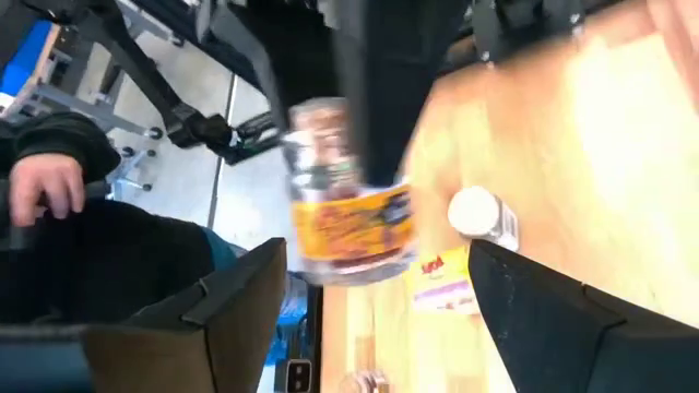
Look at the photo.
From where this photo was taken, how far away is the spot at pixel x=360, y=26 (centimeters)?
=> Looks like 8.9 cm.
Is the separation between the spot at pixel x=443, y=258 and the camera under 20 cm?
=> Nope.
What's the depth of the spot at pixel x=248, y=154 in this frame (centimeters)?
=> 79.5 cm from the camera.
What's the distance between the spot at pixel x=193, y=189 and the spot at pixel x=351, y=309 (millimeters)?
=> Around 2501 mm.
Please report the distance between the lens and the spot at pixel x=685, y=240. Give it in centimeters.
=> Estimated at 31.9 cm.
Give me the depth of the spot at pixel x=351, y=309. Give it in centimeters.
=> Depth: 51.2 cm.
